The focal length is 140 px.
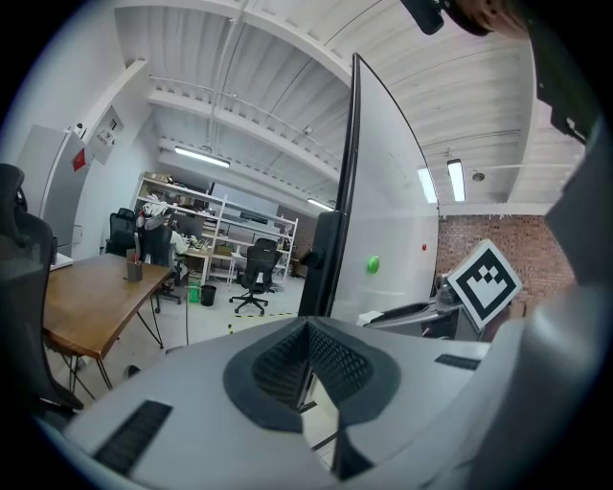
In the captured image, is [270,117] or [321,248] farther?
[270,117]

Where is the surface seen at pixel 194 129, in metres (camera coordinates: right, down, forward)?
(-2.494, -2.550, 2.217)

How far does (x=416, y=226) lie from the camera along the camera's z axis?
47.8 cm

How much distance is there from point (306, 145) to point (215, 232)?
3027 mm

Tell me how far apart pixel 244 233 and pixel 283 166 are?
2904mm

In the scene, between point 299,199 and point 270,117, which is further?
point 299,199

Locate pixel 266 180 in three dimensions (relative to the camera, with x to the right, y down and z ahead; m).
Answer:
(-1.293, -2.045, 4.330)

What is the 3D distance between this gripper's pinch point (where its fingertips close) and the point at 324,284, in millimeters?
77

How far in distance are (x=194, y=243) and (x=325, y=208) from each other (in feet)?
14.221

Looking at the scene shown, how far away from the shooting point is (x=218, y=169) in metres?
3.741

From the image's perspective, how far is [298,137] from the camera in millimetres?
2439

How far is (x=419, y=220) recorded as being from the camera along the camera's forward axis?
51.1 centimetres

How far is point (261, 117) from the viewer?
1.996 metres

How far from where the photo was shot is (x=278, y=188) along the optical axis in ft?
15.267

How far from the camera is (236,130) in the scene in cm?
235.8

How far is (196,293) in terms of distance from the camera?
6.808 ft

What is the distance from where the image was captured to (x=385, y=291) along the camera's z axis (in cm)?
31.8

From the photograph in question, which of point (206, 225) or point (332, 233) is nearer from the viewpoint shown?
point (332, 233)

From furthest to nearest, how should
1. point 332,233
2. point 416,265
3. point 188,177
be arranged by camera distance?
point 188,177 → point 416,265 → point 332,233

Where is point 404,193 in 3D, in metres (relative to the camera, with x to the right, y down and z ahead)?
(0.302, -0.156, 0.386)

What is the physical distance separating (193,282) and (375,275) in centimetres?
317.2

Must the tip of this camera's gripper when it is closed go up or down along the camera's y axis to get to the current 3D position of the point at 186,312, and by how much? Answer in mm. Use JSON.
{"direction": "down", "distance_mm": 506}

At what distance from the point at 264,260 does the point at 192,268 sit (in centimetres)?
205.7

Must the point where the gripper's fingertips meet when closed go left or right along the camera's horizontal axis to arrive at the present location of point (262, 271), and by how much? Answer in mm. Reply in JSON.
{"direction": "left", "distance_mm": 788}

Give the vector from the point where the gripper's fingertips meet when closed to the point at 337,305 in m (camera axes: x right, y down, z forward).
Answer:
(0.039, 0.042, 0.100)

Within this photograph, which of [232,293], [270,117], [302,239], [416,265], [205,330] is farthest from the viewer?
[302,239]

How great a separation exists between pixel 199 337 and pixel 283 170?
422.0cm
